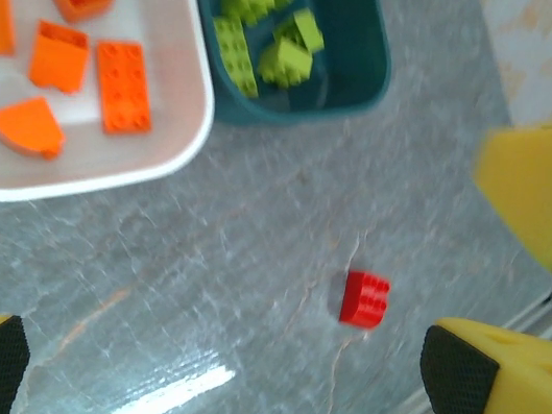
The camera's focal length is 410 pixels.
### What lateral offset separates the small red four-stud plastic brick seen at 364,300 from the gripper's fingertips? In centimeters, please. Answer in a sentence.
Lining my fingers up with the small red four-stud plastic brick seen at 364,300 takes a sideways move of 12.0 centimeters to the right.

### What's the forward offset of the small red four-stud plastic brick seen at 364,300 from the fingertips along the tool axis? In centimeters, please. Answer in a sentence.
In the gripper's forward direction, the gap from the tips to the small red four-stud plastic brick seen at 364,300 measures 20.5 centimeters.

